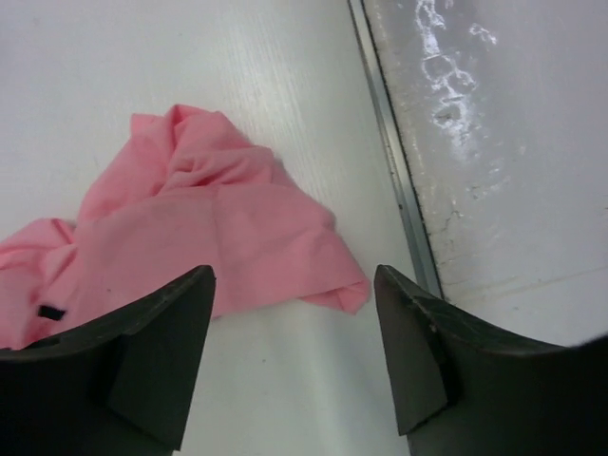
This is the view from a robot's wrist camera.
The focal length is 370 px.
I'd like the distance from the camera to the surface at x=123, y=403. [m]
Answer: Estimated at 0.077 m.
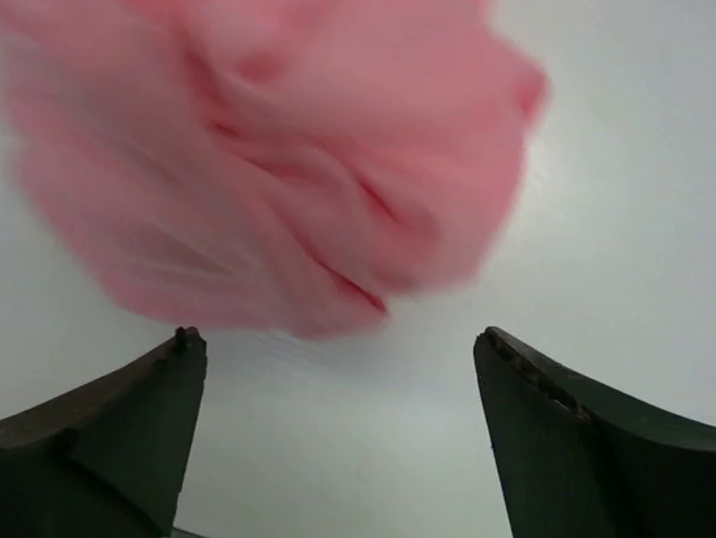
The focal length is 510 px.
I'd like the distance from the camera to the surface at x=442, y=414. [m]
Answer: Estimated at 0.248 m.
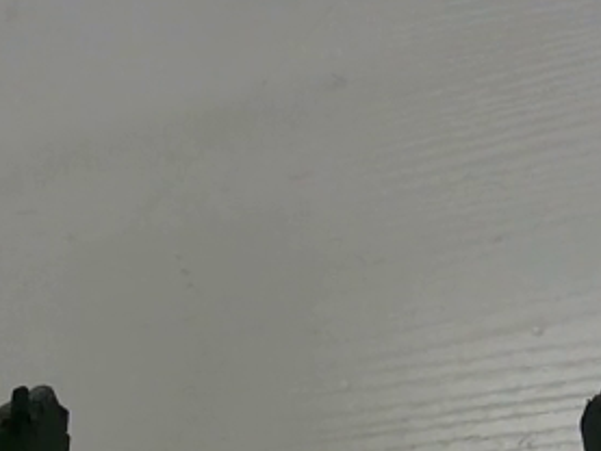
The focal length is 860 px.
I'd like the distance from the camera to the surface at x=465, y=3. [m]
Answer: Estimated at 0.285 m.
